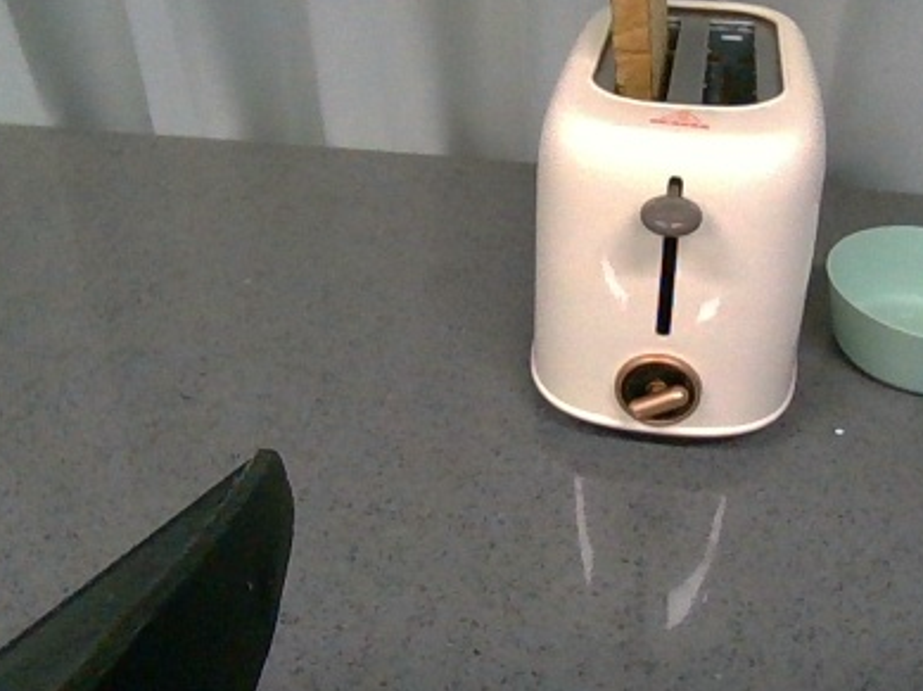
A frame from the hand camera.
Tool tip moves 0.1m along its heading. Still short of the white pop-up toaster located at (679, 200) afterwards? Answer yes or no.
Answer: yes
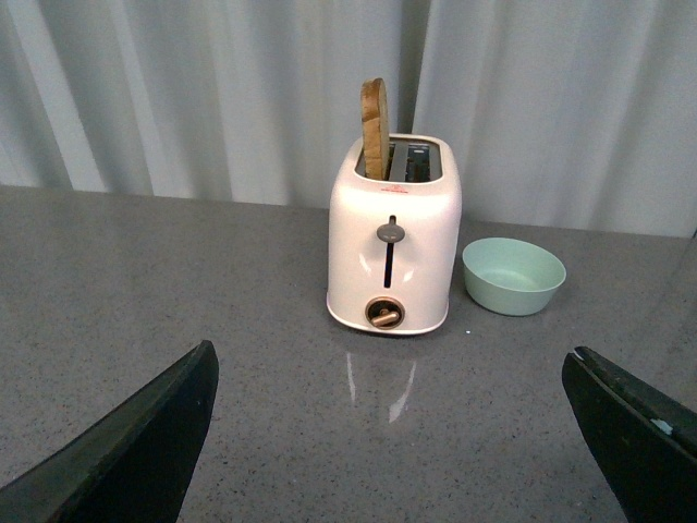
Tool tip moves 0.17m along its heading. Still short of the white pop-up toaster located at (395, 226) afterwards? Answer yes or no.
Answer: yes
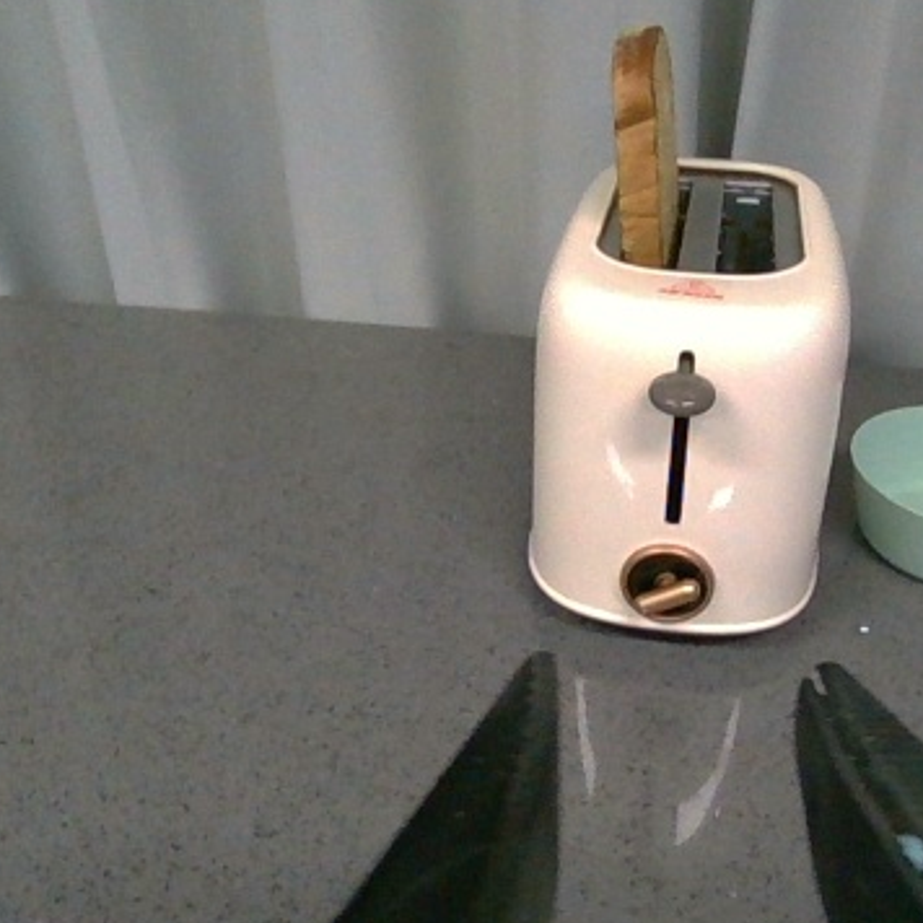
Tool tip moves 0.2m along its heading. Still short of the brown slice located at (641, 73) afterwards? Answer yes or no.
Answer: yes
